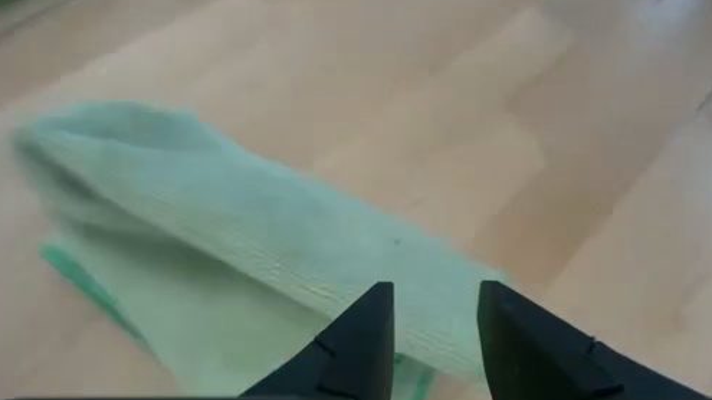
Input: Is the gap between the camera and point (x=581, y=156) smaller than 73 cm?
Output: Yes.
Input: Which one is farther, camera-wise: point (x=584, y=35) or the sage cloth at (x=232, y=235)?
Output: Point (x=584, y=35).
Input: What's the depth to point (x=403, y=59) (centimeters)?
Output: 31.9 cm.
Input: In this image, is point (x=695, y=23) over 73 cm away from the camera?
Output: No.
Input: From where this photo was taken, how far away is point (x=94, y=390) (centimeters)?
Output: 20.7 cm.
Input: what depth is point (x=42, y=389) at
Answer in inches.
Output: 8.1 in.
